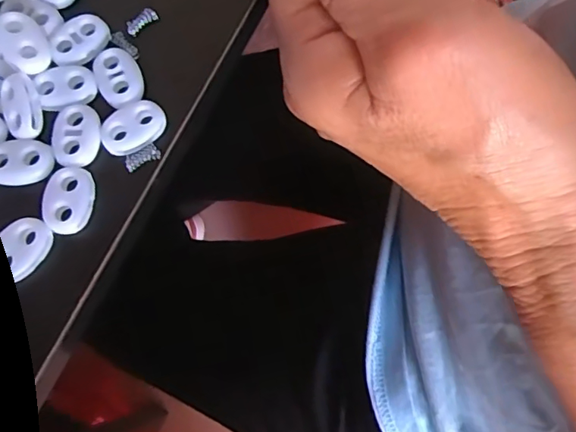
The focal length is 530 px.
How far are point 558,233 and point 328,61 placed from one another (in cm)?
6.9

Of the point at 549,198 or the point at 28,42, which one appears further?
the point at 28,42

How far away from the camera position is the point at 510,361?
0.22 metres

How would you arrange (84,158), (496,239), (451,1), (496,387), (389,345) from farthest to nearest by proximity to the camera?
(389,345) → (496,387) → (84,158) → (496,239) → (451,1)

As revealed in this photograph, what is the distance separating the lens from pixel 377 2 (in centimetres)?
11.8

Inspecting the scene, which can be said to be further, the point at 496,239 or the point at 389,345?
the point at 389,345

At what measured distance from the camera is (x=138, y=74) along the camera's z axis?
18.5 cm

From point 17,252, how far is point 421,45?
0.14m

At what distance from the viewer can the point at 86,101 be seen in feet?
0.60

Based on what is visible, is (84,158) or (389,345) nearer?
(84,158)

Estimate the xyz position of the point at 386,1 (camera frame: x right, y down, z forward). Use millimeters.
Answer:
(22, -47, 116)

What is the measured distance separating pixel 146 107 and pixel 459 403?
0.19 meters

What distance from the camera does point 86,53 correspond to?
0.19m

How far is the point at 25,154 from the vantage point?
0.18 metres

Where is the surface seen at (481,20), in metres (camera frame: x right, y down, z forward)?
(0.040, -0.041, 0.110)

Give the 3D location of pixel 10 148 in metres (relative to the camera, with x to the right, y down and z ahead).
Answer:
(-0.094, -0.023, 0.178)

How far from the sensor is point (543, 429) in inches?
8.28

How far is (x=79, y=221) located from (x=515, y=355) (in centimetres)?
17.8

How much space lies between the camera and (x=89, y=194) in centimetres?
17.6

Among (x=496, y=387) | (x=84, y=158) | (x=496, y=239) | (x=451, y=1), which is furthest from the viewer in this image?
(x=496, y=387)

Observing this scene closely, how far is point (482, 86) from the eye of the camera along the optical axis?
0.368 feet

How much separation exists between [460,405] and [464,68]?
18.5cm
